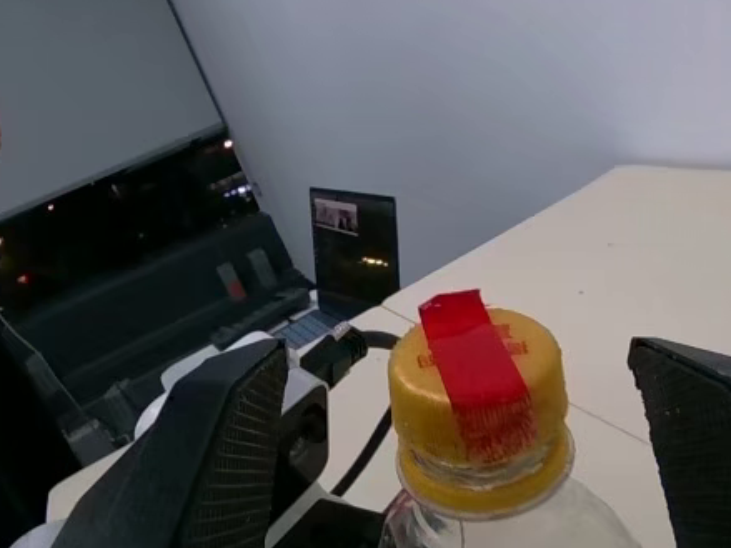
Need depth of the yellow cap at (478, 380) from the camera. [m]
Answer:
0.09 m
What distance separates the point at (547, 400) from the camera, in m?
Answer:
0.09 m
How far away from the viewer does the point at (280, 350) sit, in m?
Answer:
0.09 m
Along the viewing direction, how far away is the point at (482, 430), in m?
Answer:
0.09 m
Are the camera and the point at (685, 503) separated by more than 0.06 m? True or false?
Answer:
true
Need depth of the point at (666, 463) from the camera. [m]
Answer:
0.09 m
Find the depth of the point at (315, 492). [m]
Answer:
0.21 m
What is the depth value of the point at (528, 372), in m?
Answer:
0.09 m
